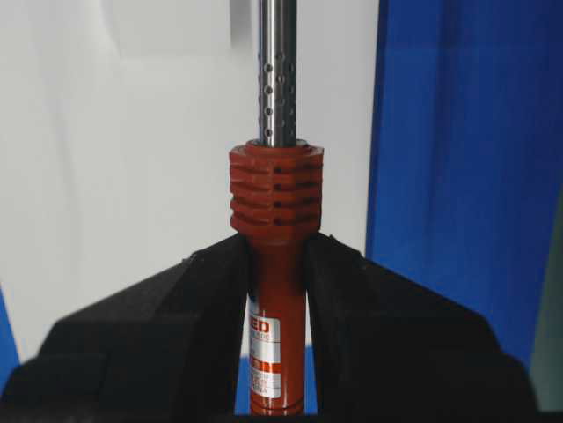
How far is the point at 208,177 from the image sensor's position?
0.347m

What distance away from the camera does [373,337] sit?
0.081 meters

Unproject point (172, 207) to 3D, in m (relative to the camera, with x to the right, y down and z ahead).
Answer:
(-0.064, -0.007, 0.350)

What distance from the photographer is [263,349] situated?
0.157m

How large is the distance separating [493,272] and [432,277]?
54mm

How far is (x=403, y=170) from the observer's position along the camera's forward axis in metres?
0.382

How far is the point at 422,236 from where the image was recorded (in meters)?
0.413

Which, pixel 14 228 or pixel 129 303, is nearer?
pixel 129 303

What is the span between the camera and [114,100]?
0.313 metres

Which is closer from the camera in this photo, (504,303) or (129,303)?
(129,303)

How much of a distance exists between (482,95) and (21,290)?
1.032ft

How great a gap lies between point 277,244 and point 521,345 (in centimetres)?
42.2

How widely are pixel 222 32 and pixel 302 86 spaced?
0.058m

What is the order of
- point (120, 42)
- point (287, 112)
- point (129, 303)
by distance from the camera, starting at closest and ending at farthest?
point (129, 303), point (287, 112), point (120, 42)

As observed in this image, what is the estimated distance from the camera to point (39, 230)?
1.096ft

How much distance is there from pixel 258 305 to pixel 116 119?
0.656 feet

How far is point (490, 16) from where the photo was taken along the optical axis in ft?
1.112

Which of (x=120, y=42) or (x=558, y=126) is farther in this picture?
(x=558, y=126)

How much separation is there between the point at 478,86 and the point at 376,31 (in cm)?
8.3

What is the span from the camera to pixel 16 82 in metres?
0.296

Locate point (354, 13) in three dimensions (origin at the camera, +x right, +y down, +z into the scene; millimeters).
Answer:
(43, -116, 323)

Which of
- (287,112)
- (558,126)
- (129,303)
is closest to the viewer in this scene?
(129,303)

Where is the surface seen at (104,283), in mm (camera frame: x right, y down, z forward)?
(-109, 40, 360)
